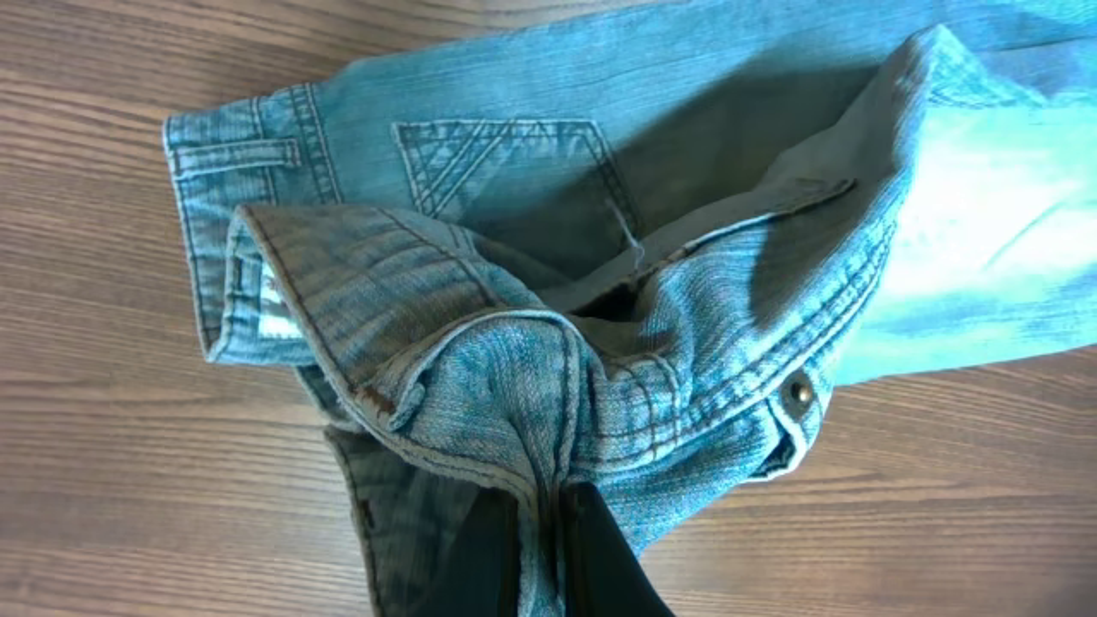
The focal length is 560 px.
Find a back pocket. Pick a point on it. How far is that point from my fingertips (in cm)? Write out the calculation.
Where the fingertips would meet: pixel (545, 507), depth ≈ 9.5 cm
Back pocket: pixel (516, 179), depth ≈ 29.2 cm
Ahead = object depth - fingertip depth = 29.2 - 9.5 = 19.7 cm
Right of the fingertips ≈ -1.7 cm
Down from the fingertips ≈ -10.2 cm
Total distance = sqrt(ahead^2 + right^2 + down^2) = sqrt(19.7^2 + (-1.7)^2 + (-10.2)^2) = 22.2 cm
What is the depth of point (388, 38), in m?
0.282
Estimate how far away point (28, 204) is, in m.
0.289
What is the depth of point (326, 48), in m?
0.280
